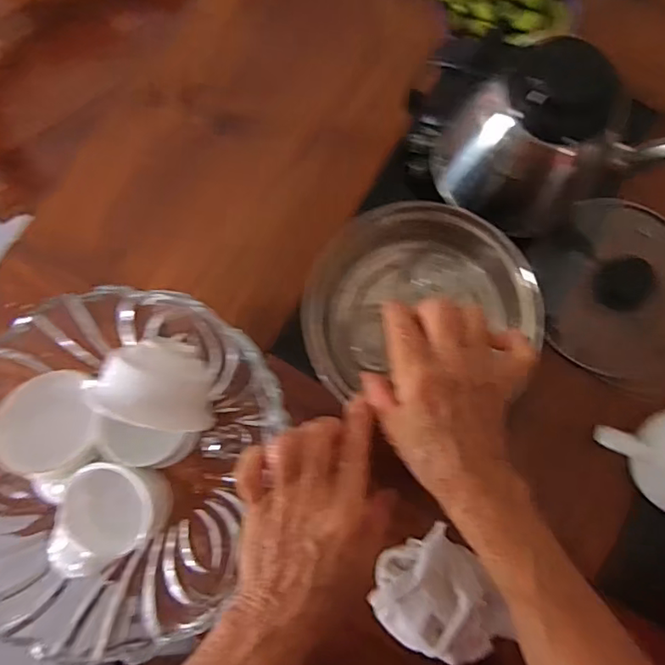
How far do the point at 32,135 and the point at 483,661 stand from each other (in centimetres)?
99.9

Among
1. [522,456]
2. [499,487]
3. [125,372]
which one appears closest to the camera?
[499,487]

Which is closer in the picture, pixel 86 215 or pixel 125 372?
pixel 125 372

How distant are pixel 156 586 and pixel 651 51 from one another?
2.153 feet

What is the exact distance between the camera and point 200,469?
1.515ft

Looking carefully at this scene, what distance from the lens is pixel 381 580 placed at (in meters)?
0.438

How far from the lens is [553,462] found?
0.472m

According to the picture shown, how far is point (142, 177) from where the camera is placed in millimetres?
504

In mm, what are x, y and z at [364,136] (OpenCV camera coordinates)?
(29, -177, 489)

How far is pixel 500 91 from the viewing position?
1.165ft

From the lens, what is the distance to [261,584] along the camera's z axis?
0.336m

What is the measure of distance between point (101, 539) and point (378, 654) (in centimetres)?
23.3

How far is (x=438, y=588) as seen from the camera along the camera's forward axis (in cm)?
41.8

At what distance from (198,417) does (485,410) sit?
194 mm

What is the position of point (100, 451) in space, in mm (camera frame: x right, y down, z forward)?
(-153, 78, 390)

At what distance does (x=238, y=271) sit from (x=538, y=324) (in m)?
0.259

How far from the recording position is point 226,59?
1.649 ft

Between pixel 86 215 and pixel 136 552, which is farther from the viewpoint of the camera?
pixel 86 215

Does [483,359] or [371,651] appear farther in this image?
[371,651]

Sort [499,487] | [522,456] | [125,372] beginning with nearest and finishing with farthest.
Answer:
[499,487] → [125,372] → [522,456]

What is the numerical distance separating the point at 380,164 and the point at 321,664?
41.7cm

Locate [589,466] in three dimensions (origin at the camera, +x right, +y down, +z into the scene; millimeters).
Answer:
(214, 111, 456)

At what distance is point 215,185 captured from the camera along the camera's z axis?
0.501 m
